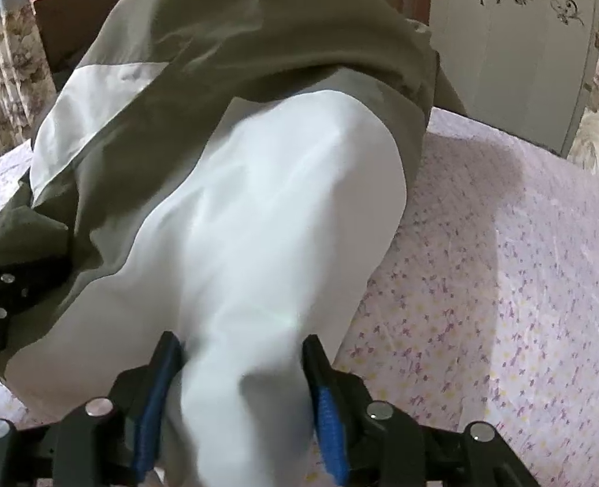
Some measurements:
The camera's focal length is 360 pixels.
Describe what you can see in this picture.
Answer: A black gripper with blue pads is at a piece of white and olive-green fabric lying on a surface covered in a pale cloth with a small floral print.
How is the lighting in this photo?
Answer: Indoor light, with soft shadows
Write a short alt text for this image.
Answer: Robot gripper handling a white and olive-green piece of fabric on a floral sheet.
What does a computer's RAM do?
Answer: It temporarily holds the data and programs the computer is currently using.
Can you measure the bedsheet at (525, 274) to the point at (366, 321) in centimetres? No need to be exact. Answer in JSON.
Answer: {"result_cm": 14}
